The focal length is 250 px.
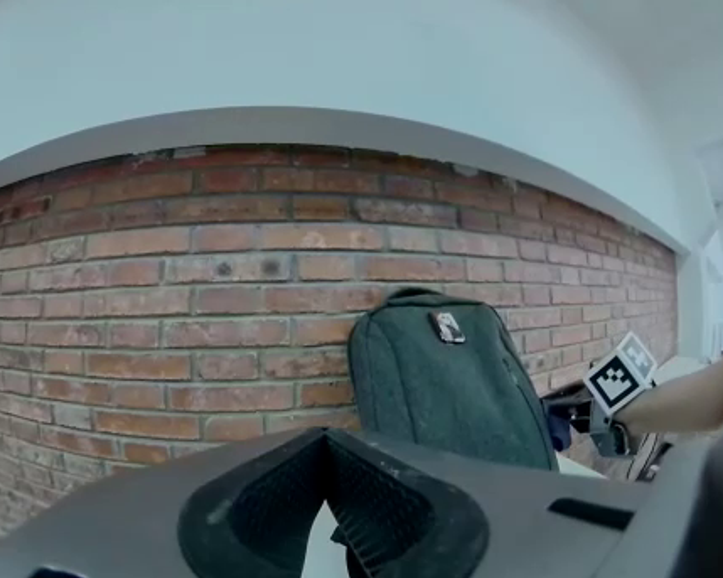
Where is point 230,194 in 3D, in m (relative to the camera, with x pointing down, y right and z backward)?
(-0.182, -0.240, -0.421)

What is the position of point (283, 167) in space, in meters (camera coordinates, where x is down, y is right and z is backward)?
(-0.240, -0.144, -0.455)

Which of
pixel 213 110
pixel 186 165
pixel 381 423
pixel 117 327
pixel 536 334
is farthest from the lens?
pixel 536 334

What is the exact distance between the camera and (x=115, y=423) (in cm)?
30.5

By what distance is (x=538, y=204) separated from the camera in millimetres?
659

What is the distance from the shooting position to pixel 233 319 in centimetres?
40.4

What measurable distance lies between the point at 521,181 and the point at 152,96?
33.33 inches

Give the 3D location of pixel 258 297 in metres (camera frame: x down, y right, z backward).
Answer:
(0.014, -0.180, -0.421)

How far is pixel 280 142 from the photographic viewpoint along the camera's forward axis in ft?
1.35

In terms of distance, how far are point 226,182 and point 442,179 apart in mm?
460

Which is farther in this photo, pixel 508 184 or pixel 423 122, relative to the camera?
pixel 508 184

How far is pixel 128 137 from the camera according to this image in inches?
11.30

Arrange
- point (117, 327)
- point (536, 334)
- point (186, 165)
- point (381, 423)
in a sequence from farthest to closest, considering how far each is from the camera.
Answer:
point (536, 334) → point (186, 165) → point (117, 327) → point (381, 423)

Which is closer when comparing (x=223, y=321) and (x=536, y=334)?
(x=223, y=321)

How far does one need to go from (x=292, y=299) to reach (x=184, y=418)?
0.996 feet

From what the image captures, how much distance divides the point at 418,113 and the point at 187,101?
36.3 centimetres

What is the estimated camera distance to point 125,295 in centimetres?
34.4

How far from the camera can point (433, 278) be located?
52.8cm

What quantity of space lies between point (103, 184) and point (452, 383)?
0.72m

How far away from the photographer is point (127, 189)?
0.36 metres

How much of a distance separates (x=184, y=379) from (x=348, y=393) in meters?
0.30

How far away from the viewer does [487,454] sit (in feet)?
0.80

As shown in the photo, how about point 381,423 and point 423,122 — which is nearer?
point 381,423
